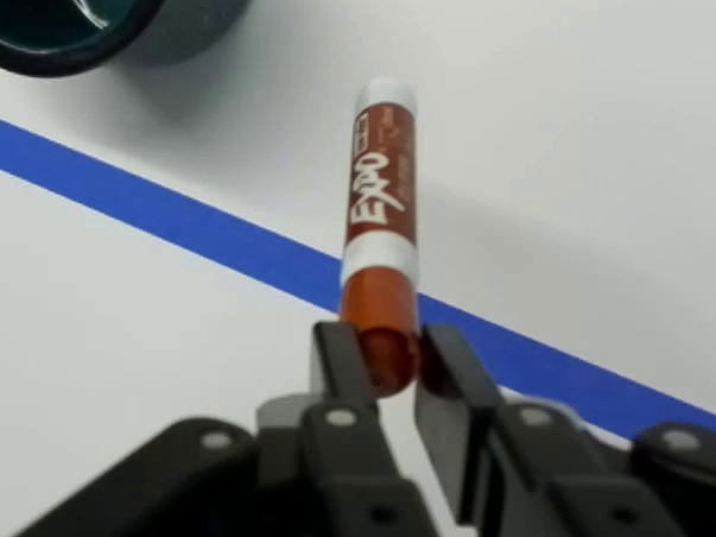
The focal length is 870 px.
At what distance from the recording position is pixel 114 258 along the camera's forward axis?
0.405 m

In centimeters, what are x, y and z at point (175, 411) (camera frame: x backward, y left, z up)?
(-41.8, 9.0, -7.0)

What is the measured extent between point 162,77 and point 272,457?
289 mm

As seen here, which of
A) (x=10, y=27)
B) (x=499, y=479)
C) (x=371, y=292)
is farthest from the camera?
(x=10, y=27)

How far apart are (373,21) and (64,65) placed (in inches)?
5.04

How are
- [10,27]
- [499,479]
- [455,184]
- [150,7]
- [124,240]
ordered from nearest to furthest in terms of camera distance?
[499,479]
[150,7]
[10,27]
[455,184]
[124,240]

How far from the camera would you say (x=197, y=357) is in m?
0.408

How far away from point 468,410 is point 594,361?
244 millimetres

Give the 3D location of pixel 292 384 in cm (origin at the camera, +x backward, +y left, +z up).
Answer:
(-40.0, 3.0, -5.3)

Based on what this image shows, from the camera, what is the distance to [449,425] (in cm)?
14.7

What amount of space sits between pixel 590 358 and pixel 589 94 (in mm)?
104

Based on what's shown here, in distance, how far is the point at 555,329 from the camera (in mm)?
370

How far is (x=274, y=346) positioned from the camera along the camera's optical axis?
39.8 centimetres

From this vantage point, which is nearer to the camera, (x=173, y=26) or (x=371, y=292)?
(x=371, y=292)

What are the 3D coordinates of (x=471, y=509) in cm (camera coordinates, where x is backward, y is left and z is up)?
(-14.0, -1.7, -3.8)

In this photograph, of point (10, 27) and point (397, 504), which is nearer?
point (397, 504)

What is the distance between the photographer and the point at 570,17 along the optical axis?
0.342 metres

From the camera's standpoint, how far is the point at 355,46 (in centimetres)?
36.1

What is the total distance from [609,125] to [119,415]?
0.260 meters

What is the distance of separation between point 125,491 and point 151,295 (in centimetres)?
31.0

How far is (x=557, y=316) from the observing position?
0.368 m

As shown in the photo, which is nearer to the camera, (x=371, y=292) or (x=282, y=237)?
(x=371, y=292)

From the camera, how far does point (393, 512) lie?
3.89 inches
